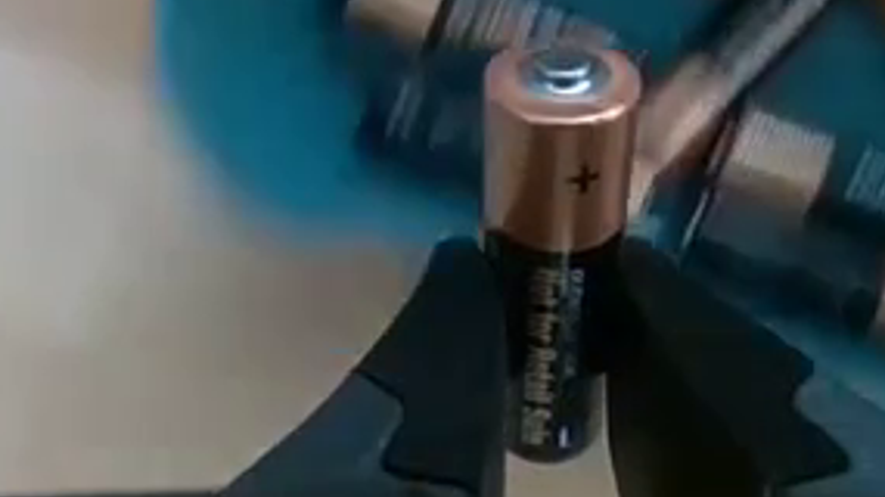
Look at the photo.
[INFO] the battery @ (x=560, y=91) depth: 9.6cm
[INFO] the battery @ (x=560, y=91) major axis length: 4.0cm
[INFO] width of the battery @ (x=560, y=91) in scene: 1.2cm
